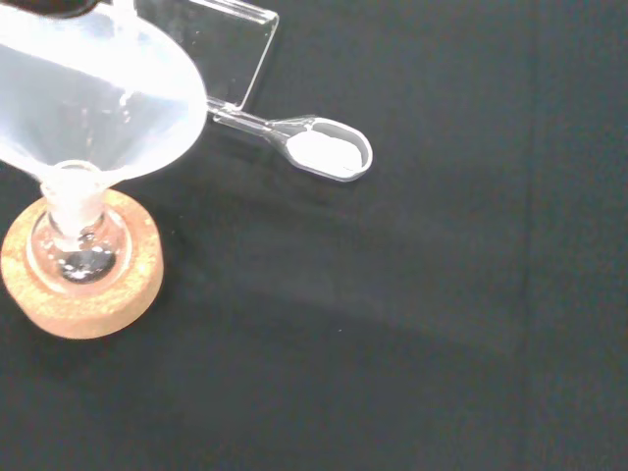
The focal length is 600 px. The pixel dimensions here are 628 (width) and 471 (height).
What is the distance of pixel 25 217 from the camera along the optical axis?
31.2cm

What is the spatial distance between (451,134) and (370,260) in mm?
122

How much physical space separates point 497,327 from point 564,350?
1.72 inches

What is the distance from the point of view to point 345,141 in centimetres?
40.4

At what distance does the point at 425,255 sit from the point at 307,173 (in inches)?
3.70

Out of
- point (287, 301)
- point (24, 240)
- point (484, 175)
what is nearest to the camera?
point (24, 240)

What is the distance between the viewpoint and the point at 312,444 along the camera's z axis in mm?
321

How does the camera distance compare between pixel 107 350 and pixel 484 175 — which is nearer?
pixel 107 350

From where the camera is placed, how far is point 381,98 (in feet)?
1.430

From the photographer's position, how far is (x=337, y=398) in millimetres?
334

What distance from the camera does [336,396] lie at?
0.335 meters

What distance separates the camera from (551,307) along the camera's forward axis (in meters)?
0.383

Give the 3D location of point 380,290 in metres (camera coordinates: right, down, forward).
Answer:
(0.039, 0.034, 0.368)

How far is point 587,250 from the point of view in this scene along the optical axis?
16.01 inches

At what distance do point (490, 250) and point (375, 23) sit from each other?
20.3 centimetres

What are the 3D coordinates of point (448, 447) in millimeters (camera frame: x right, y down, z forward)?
(73, 117, 332)

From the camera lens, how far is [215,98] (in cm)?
40.9

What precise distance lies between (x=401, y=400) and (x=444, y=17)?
310 mm

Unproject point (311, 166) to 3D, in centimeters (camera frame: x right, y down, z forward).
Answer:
(-0.3, -4.6, 39.2)

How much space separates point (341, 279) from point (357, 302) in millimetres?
17

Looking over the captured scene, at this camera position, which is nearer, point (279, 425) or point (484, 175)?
point (279, 425)

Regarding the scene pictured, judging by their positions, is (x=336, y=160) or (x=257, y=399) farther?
(x=336, y=160)

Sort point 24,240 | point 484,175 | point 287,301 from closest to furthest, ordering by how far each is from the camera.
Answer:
1. point 24,240
2. point 287,301
3. point 484,175
